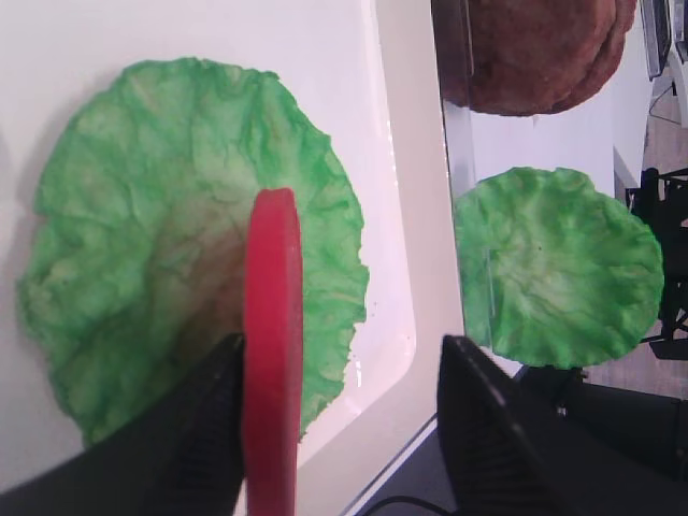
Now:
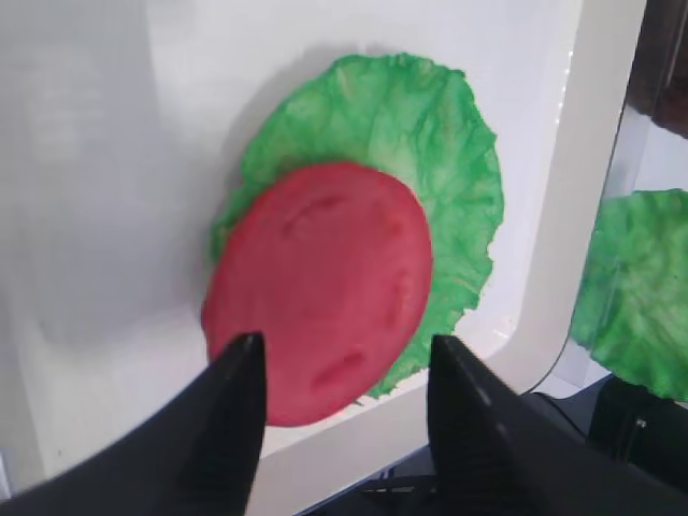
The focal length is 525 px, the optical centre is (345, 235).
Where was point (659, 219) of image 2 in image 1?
[508, 200]
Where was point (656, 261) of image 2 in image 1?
[518, 239]
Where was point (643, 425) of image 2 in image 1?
[564, 412]
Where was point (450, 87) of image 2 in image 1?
[267, 90]
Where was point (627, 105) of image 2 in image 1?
[445, 101]
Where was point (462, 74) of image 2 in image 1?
[275, 76]
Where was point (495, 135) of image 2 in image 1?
[328, 137]
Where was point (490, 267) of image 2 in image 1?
[367, 273]
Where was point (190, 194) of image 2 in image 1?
out of view
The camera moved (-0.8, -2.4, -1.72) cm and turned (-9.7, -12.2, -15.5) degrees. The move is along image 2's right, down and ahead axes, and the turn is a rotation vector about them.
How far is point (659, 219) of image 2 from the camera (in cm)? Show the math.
In image 1: (508, 200)
Lens distortion: small
With the camera's turn undone = (508, 200) rotated by (9.7, 12.2, 15.5) degrees = (662, 169)
Disparity in y = 169 - 219 = -50 px
Pixels from centre = 169 - 235 = -66 px
Depth = (focal length · move down - pixels from centre · move ahead) / disparity = (525 · (-2.4) - (-66) · (-1.72)) / (-50) = (-1260 - 113.52) / (-50) = -1373.52 / (-50) = 27.5 cm
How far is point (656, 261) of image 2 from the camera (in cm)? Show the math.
In image 1: (518, 239)
Lens distortion: small
With the camera's turn undone = (518, 239) rotated by (9.7, 12.2, 15.5) degrees = (658, 214)
Disparity in y = 214 - 261 = -47 px
Pixels from centre = 214 - 235 = -21 px
Depth = (focal length · move down - pixels from centre · move ahead) / disparity = (525 · (-2.4) - (-21) · (-1.72)) / (-47) = (-1260 - 36.12) / (-47) = -1296.12 / (-47) = 27.6 cm
